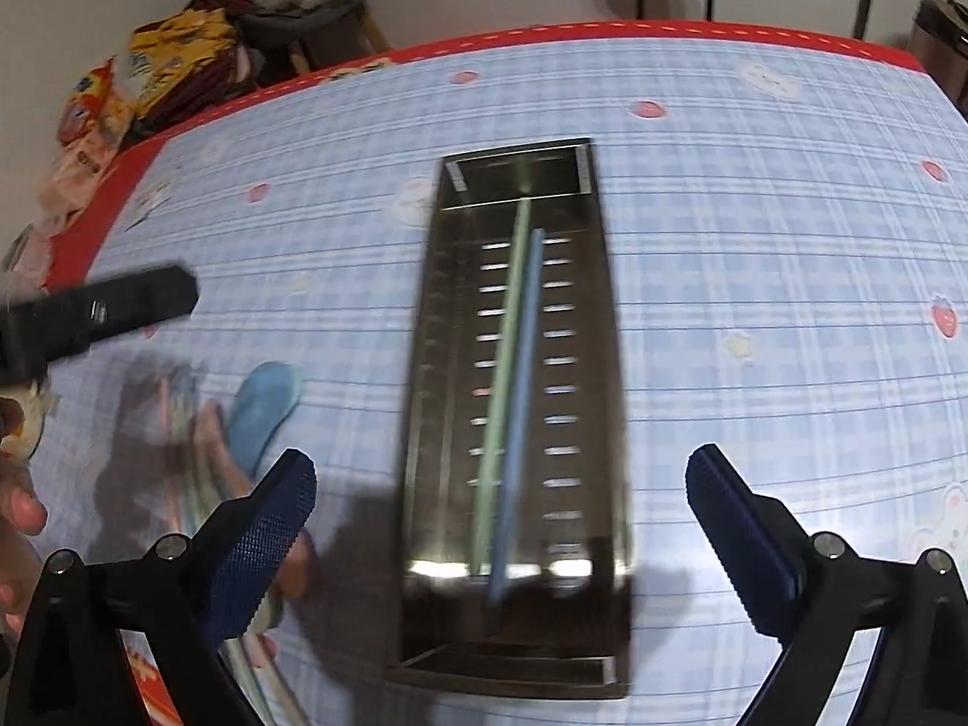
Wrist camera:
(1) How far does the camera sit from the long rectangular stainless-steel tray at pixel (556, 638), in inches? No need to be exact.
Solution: 7
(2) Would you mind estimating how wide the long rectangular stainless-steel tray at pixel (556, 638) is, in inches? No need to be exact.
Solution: 4
